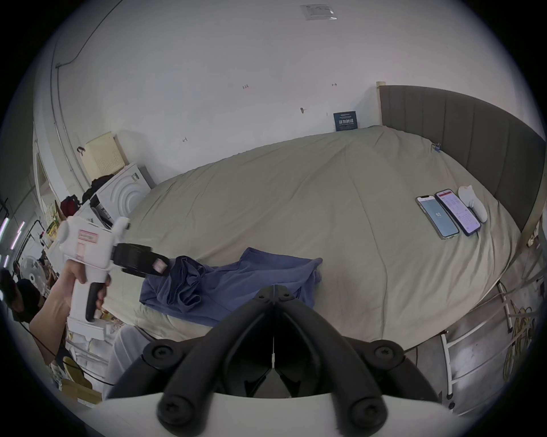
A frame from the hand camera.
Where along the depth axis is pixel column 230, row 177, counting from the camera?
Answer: It's roughly 0.741 m from the lens.
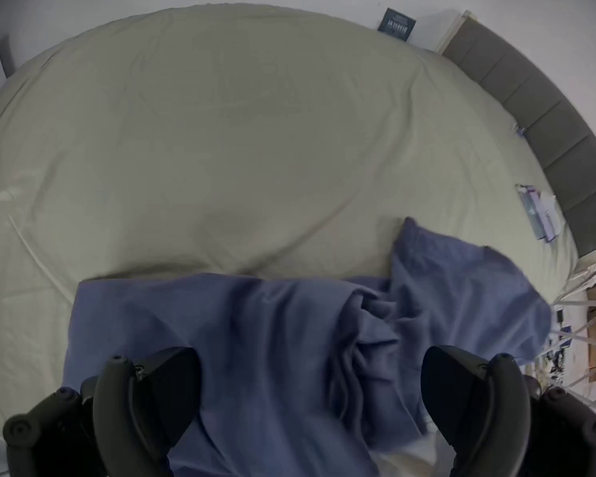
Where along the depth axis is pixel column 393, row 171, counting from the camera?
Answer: It's roughly 0.297 m from the lens.
